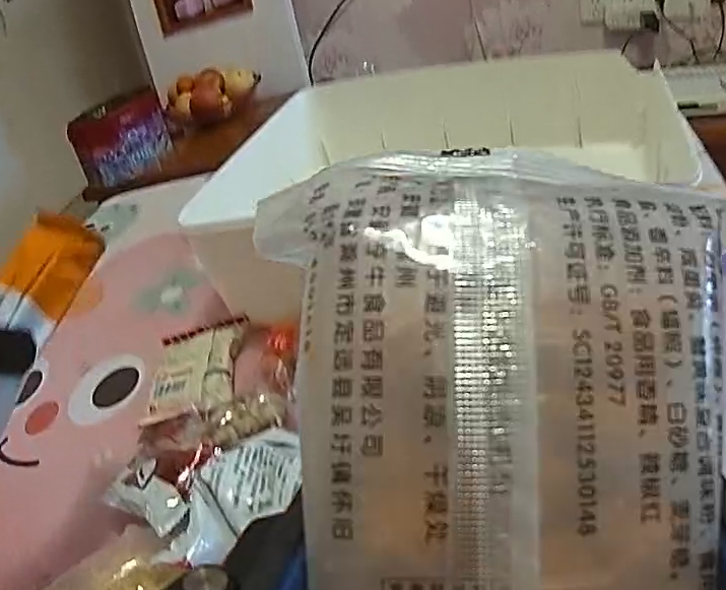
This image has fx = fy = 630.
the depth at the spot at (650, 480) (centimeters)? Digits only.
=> 8.0
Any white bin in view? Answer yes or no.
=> yes
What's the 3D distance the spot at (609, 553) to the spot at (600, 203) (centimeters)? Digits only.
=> 5.5
